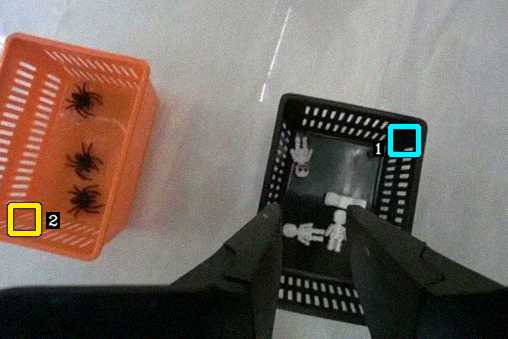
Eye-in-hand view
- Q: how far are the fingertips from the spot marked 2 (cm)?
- Straight-line range from the fingertips to the spot marked 2: 27.1 cm.
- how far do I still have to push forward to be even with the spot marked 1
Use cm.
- The approach depth from the fingertips to the spot marked 1 is about 15.0 cm.
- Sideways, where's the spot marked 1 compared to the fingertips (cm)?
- Measured left/right from the fingertips, the spot marked 1 sits 8.4 cm to the right.
